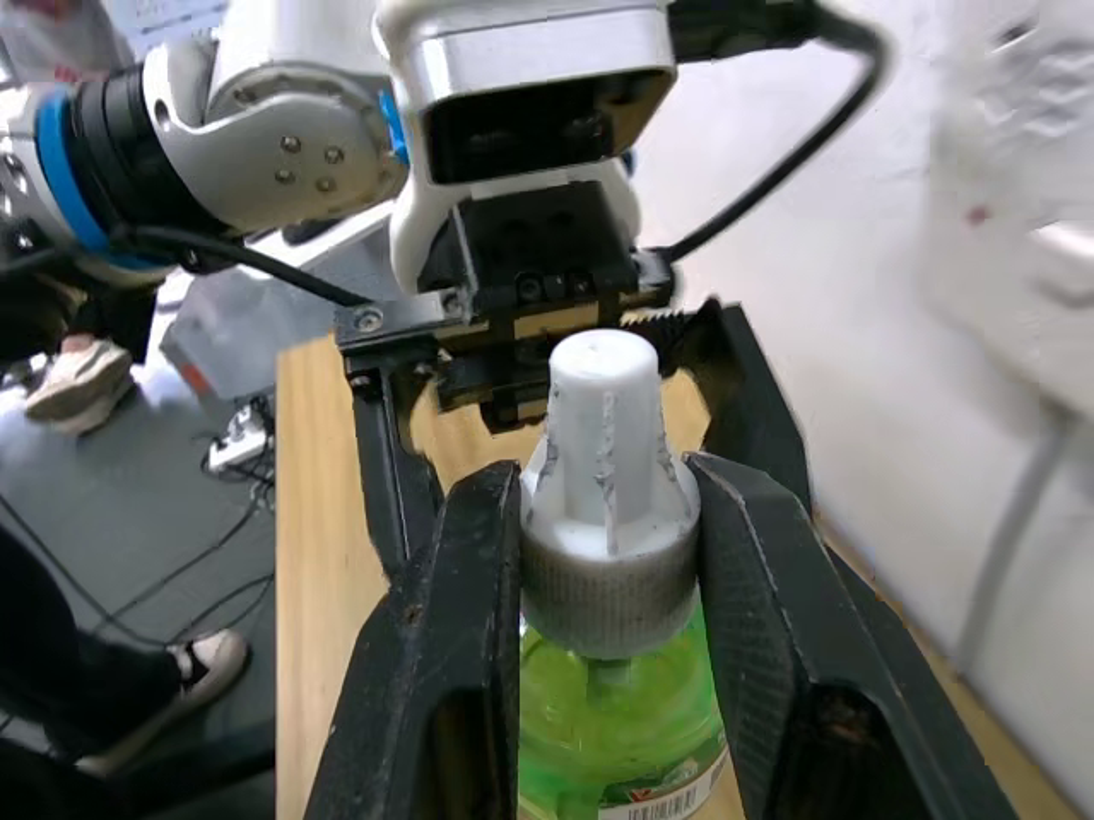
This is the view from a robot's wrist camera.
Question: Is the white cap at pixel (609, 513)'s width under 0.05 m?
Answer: yep

